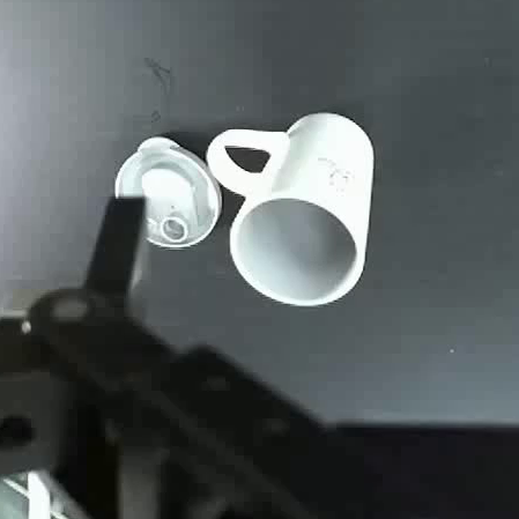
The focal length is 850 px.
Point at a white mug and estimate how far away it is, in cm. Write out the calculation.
Location: (301, 225)
Endpoints: (285, 133), (318, 304)
Apparent size = sqrt((318 - 285)^2 + (304 - 133)^2) = 174 px
True size ≈ 12.2 cm
Depth = focal length * true size / apparent size = 850 * 12.2 / 174 = 59.6 cm
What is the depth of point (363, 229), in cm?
52.5
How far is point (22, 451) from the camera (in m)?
0.115
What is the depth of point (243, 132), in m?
0.581
